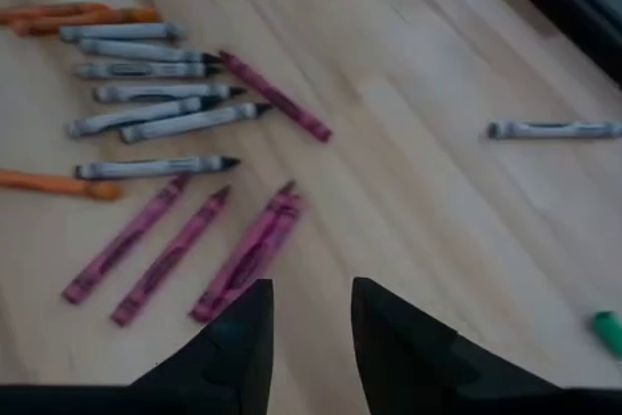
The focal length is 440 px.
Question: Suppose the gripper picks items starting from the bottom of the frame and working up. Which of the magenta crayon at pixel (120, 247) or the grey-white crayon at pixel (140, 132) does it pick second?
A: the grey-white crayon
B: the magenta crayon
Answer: A

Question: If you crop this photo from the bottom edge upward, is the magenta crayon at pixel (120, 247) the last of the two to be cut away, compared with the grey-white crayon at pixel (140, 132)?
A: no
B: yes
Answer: A

